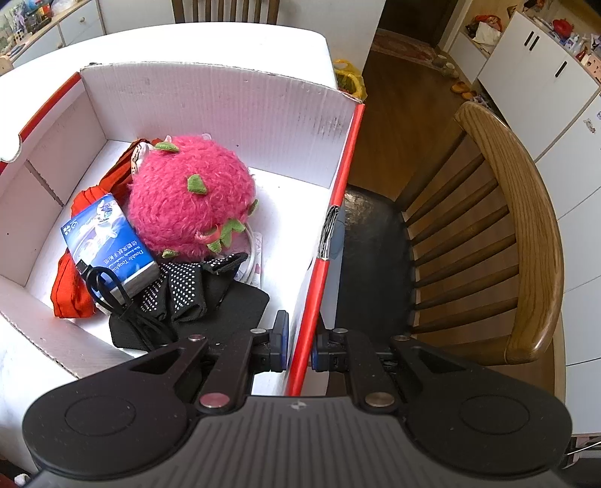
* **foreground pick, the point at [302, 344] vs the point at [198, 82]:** The point at [302, 344].
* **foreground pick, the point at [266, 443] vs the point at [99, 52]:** The point at [266, 443].
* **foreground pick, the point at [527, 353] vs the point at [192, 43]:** The point at [527, 353].
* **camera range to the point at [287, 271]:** 9 inches.
